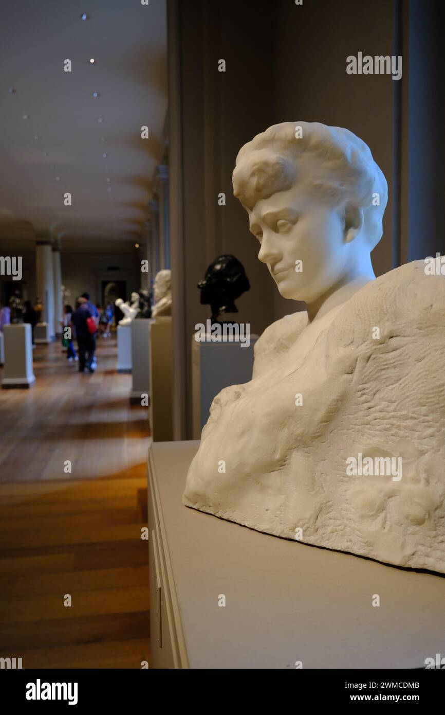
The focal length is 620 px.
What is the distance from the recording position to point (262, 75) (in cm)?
538

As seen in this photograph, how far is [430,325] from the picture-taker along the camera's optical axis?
151 centimetres

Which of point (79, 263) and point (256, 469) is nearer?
point (256, 469)

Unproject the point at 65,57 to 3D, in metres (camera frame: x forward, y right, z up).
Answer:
(8.06, -2.05, 3.91)

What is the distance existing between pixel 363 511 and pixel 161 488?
2.92ft

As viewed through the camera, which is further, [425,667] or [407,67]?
[407,67]

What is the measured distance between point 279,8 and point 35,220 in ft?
61.0

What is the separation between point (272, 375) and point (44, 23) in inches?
264

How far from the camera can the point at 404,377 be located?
157cm

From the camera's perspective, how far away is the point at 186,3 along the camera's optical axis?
17.4 feet

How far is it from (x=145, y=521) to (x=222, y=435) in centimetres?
293

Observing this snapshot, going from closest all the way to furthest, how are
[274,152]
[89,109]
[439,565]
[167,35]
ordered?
1. [439,565]
2. [274,152]
3. [167,35]
4. [89,109]

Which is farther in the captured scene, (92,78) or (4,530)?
(92,78)

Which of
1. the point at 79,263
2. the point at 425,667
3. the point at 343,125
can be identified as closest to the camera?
the point at 425,667

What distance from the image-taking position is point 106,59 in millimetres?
8234

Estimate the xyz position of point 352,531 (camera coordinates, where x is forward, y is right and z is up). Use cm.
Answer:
(167, 35, -47)

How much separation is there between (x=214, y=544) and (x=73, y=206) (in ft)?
63.3

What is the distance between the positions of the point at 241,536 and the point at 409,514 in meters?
0.52

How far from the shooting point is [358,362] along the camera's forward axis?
162 centimetres

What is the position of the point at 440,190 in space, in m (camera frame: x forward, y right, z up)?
(2.78, 0.98, 0.75)

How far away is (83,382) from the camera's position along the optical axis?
42.0ft

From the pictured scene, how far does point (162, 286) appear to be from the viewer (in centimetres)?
794

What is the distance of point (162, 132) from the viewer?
11727mm
